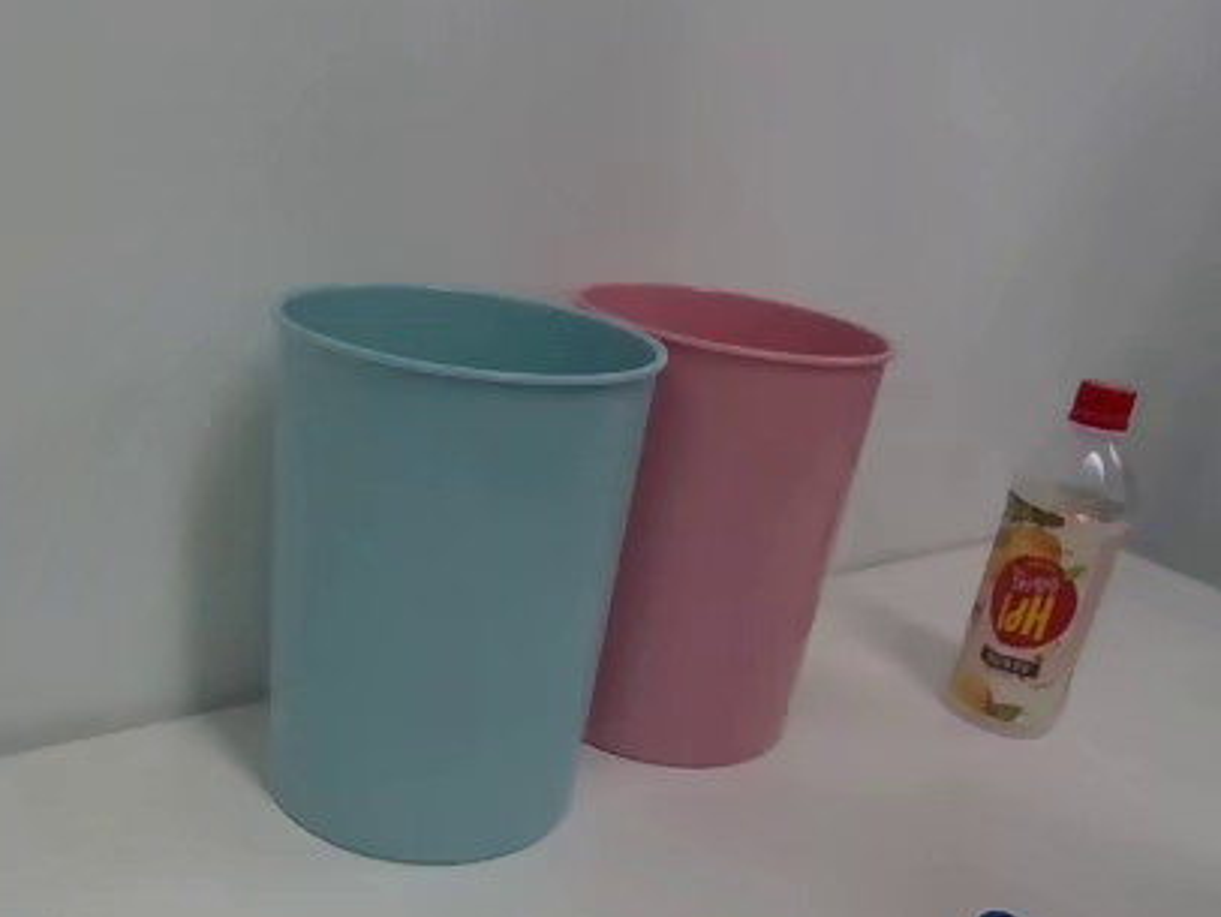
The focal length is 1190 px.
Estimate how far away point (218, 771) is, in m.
0.535
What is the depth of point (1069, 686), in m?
0.710
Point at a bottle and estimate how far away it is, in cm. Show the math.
Location: (1066, 521)
Endpoints: (994, 730), (1110, 385)
Span in pixels = sqrt((1110 - 994)^2 + (730 - 385)^2) = 364 px
Actual span: about 20.3 cm
Depth = focal length * actual span / span in pixels = 1190 * 20.3 / 364 = 66.4 cm
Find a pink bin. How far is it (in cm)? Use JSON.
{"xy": [750, 455], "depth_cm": 52.6}
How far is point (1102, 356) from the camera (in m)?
0.950
